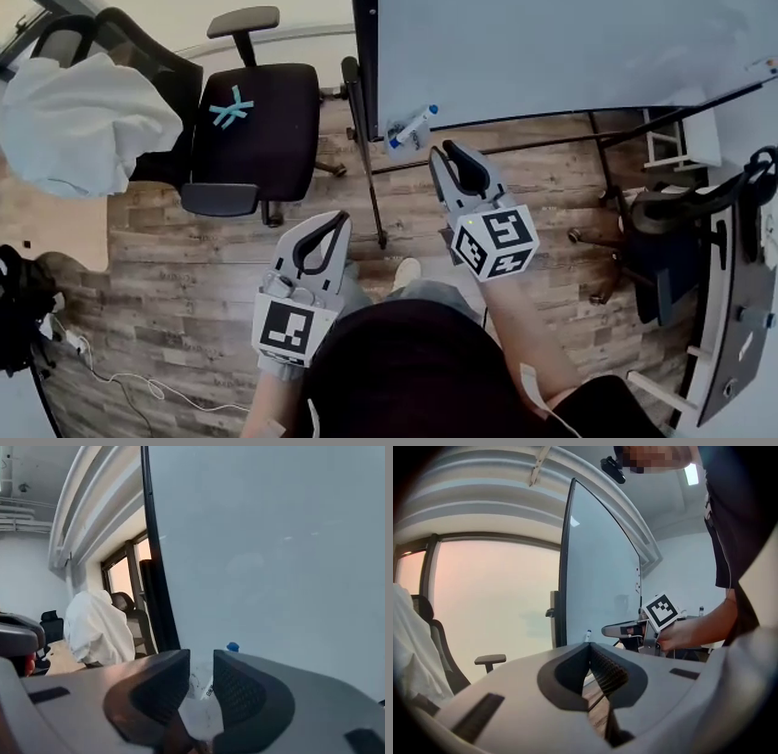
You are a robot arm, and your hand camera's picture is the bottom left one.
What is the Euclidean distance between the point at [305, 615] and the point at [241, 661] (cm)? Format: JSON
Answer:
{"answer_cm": 11.4}
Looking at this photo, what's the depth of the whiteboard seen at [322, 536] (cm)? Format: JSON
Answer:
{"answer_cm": 10.9}
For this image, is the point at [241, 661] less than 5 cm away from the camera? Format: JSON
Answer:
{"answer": false}
